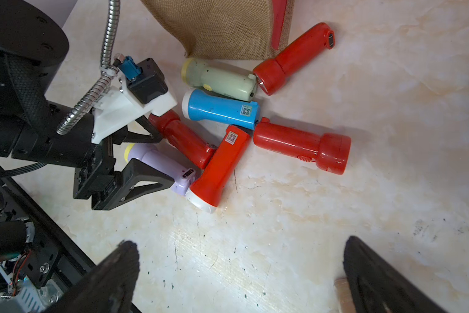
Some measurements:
the red flashlight seen at 327,148 L/R of the fingertips: right
the red flashlight seen at 327,148 approach depth from the fingertips (m): 0.158
